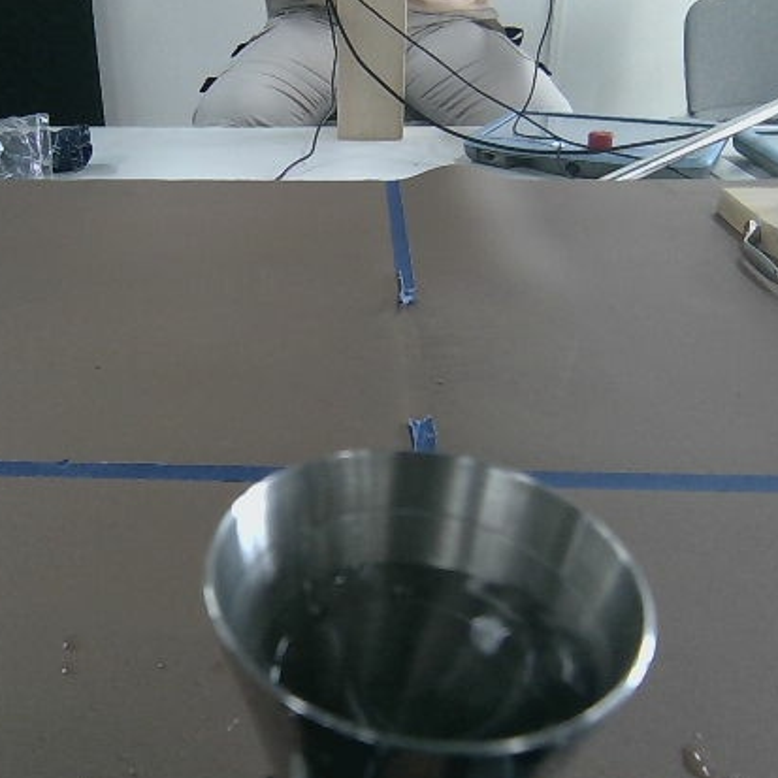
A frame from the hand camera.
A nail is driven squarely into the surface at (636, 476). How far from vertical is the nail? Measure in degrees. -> 0
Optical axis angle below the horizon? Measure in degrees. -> 29
